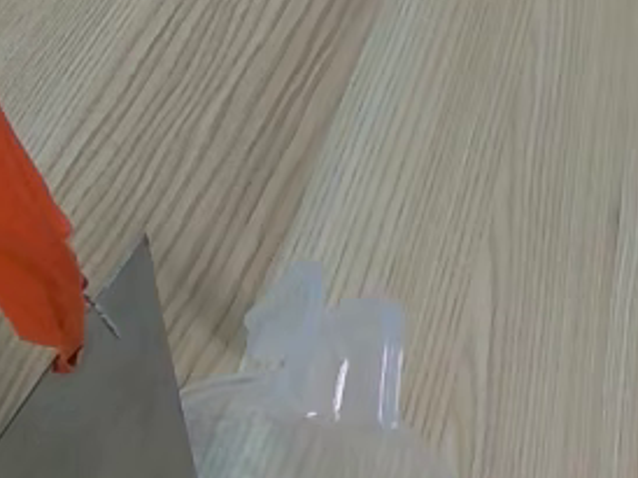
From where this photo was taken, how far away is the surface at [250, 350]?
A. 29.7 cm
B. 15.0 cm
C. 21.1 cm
A. 29.7 cm
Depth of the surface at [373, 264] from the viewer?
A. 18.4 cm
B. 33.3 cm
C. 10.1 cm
B. 33.3 cm
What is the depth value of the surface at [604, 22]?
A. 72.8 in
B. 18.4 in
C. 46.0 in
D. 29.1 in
B. 18.4 in
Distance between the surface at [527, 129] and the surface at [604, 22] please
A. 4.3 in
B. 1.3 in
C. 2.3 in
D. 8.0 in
A. 4.3 in
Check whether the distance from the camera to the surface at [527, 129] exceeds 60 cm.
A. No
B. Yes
A. No
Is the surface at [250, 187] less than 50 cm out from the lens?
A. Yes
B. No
A. Yes
